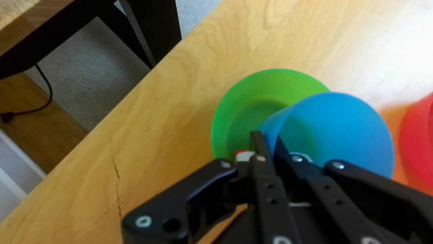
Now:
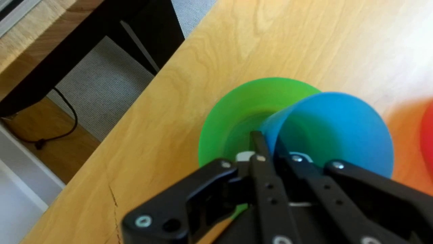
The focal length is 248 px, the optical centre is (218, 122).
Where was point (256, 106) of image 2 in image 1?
[261, 94]
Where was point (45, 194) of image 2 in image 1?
[11, 170]
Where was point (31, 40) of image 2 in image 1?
[31, 4]
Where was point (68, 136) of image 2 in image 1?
[40, 112]
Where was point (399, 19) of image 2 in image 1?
[391, 30]
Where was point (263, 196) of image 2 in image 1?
on the gripper
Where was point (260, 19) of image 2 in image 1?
[270, 14]
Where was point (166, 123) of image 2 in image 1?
[173, 103]
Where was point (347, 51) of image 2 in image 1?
[345, 53]
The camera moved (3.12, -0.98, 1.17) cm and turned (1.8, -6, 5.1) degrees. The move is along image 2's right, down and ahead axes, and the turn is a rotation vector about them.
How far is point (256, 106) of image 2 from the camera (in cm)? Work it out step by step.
Same point in image 1: (261, 94)
Lens distortion: small
With the camera's turn undone = (261, 94) rotated by (-1.8, 6, -5.1) degrees = (286, 96)
Parallax in x = 286 - 256 = 30 px
Pixels from centre = 286 - 218 = 68 px
Depth = (focal length × move right - pixels from centre × move ahead) / parallax = (248 × 3.12 - 68 × 1.17) / 30 = (773.76 - 79.56) / 30 = 694.2 / 30 = 23.1 cm
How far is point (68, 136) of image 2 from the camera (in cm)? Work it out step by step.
Same point in image 1: (40, 112)
Lens distortion: small
With the camera's turn undone = (40, 112) rotated by (-1.8, 6, -5.1) degrees = (77, 134)
Parallax in x = 77 - 68 = 9 px, too small to triangulate
Depth ≈ 107.4 cm
